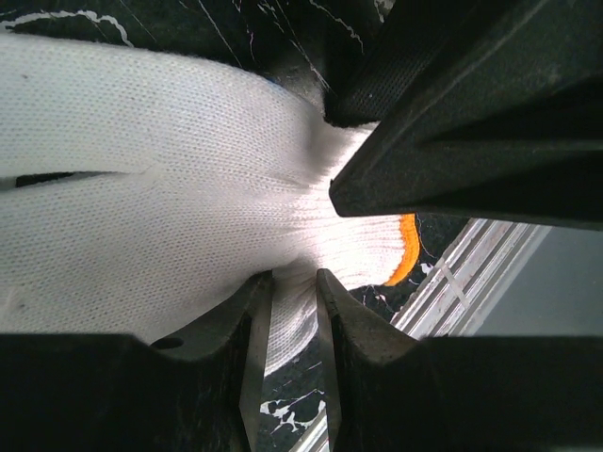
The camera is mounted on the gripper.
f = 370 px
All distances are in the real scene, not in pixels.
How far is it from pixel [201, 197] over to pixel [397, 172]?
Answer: about 2.3 inches
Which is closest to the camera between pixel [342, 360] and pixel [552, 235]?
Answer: pixel [342, 360]
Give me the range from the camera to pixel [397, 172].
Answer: about 3.9 inches
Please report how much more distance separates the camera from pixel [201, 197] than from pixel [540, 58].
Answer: about 1.5 inches
